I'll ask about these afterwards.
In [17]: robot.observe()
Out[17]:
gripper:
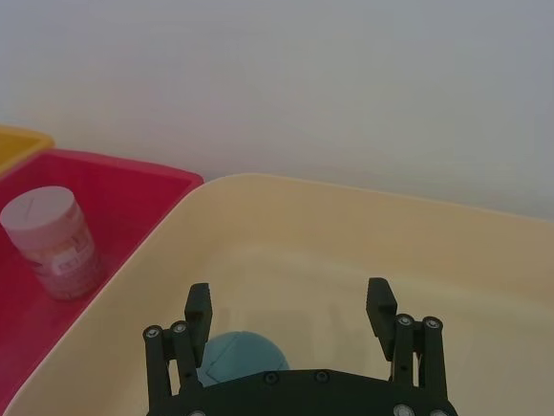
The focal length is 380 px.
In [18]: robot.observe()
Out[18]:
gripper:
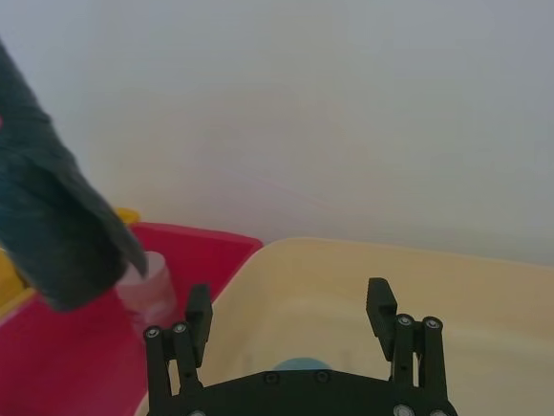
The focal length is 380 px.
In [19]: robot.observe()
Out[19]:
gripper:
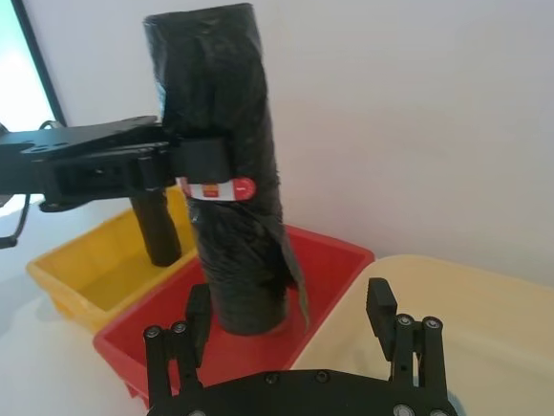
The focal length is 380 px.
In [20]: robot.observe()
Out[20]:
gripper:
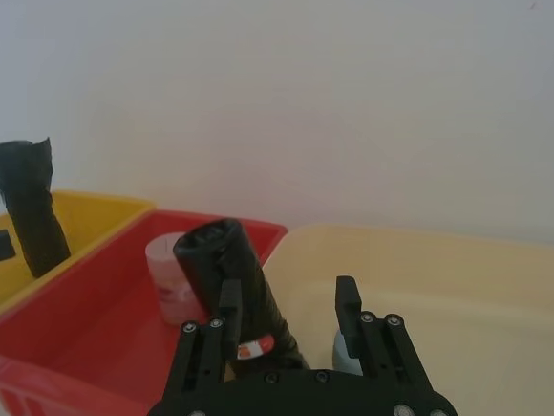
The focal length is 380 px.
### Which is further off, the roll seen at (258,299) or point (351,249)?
Point (351,249)

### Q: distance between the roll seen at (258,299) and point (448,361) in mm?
179 millimetres

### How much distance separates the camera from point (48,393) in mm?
229 millimetres

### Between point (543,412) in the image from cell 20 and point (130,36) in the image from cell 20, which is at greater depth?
Point (130,36) in the image from cell 20

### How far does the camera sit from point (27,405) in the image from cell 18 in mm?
315 millimetres

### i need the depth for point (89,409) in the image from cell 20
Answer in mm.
217 millimetres

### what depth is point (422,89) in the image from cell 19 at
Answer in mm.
340 millimetres

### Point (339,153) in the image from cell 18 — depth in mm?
351 millimetres

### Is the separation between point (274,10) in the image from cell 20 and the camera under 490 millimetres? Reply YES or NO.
YES

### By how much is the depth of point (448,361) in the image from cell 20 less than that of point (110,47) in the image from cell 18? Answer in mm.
102 millimetres

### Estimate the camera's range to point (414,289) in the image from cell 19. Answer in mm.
355 millimetres

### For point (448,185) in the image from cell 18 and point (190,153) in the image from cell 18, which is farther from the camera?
Point (190,153) in the image from cell 18

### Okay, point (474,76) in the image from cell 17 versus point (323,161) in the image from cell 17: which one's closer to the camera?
Point (474,76) in the image from cell 17

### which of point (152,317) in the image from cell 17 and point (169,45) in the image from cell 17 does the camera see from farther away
Point (169,45) in the image from cell 17

